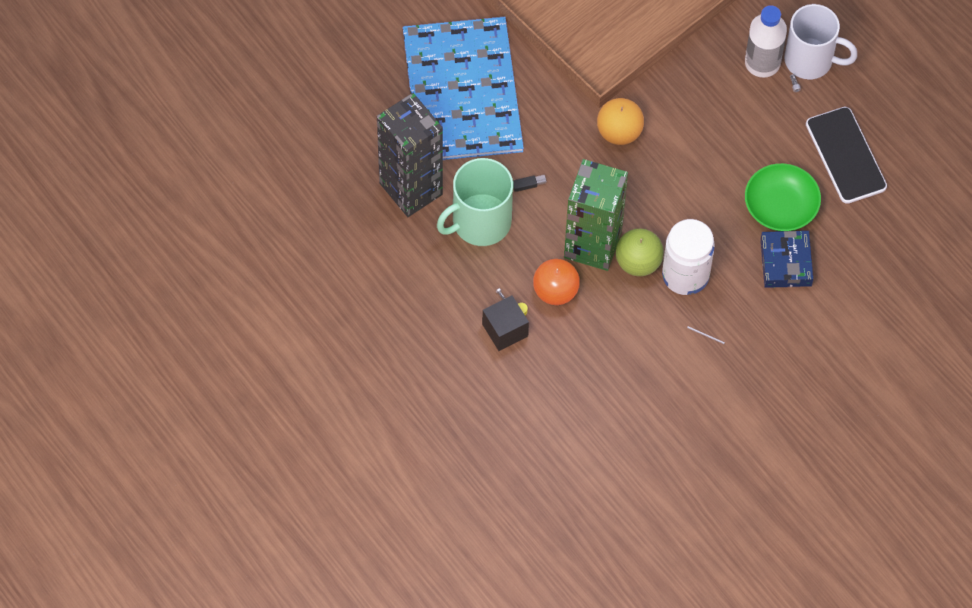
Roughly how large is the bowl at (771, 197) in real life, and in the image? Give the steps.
Actual span ~ 11.5 cm
Opposite edges: (745, 197), (820, 197)
Span in pixels = 820 - 745 = 75 px
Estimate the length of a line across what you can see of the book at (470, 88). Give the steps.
Actual span ~ 15.3 cm
Opposite edges: (416, 95), (513, 83)
Span in pixels = sqrt((513 - 416)**2 + (95 - 83)**2) = 98 px
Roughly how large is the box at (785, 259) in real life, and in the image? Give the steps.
Actual span ~ 7.4 cm
Opposite edges: (762, 260), (811, 258)
Span in pixels = sqrt((811 - 762)**2 + (260 - 258)**2) = 49 px
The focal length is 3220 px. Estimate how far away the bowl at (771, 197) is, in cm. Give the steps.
Depth = focal length * actual span / span in pixels = 3220 * 11.5 / 75 = 493.7 cm
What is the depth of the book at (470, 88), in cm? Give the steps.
Depth = focal length * actual span / span in pixels = 3220 * 15.3 / 98 = 502.7 cm
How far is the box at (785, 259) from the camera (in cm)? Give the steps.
Depth = focal length * actual span / span in pixels = 3220 * 7.4 / 49 = 486.3 cm
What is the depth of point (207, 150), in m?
4.964
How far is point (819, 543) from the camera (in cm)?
469.2
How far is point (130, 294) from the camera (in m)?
4.855
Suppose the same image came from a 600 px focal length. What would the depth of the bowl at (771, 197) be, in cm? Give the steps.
Depth = focal length * actual span / span in pixels = 600 * 11.5 / 75 = 92.0 cm
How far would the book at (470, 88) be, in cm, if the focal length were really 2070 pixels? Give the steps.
Depth = focal length * actual span / span in pixels = 2070 * 15.3 / 98 = 323.2 cm
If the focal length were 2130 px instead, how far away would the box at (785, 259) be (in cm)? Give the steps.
Depth = focal length * actual span / span in pixels = 2130 * 7.4 / 49 = 321.7 cm
